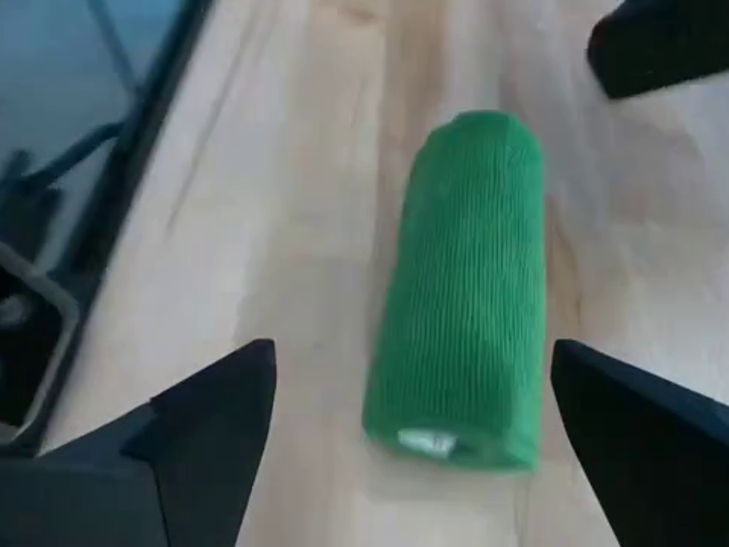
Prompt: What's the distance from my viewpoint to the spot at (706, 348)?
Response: The camera is 15.3 cm from the spot at (706, 348).

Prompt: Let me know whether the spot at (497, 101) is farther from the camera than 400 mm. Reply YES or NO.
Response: NO

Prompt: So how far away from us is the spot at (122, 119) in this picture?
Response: Estimated at 22.2 cm.

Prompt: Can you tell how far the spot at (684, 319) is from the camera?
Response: It's roughly 15.9 cm from the lens.

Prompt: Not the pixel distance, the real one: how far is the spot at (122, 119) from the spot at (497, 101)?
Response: The distance is about 16.9 cm.

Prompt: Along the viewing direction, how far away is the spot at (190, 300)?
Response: The camera is 17.1 cm from the spot at (190, 300).

